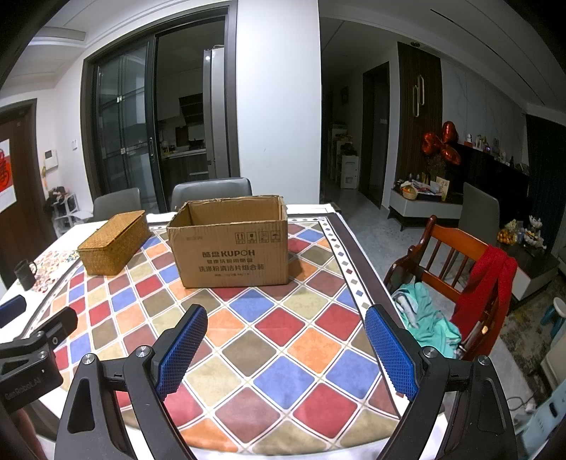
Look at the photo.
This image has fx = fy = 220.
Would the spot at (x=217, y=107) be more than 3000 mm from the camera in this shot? nope
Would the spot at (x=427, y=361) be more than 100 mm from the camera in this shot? nope
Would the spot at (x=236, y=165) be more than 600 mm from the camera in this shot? yep
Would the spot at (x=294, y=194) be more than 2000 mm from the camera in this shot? nope
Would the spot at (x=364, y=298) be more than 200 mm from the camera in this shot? yep
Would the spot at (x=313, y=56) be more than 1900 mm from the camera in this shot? nope
